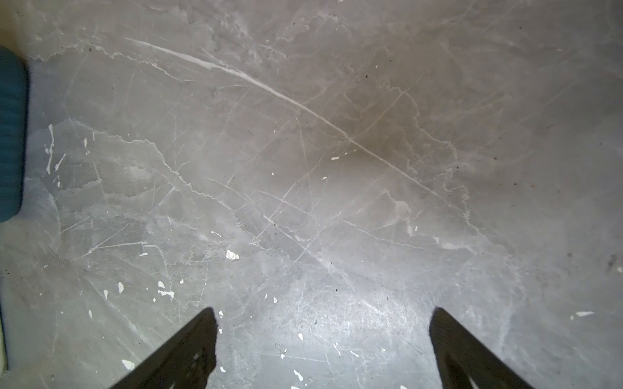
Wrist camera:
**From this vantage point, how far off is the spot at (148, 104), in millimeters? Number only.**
240

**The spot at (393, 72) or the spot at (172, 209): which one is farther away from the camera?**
spot at (172, 209)

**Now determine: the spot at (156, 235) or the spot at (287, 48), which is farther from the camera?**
spot at (156, 235)

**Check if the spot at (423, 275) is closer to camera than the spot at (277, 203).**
yes

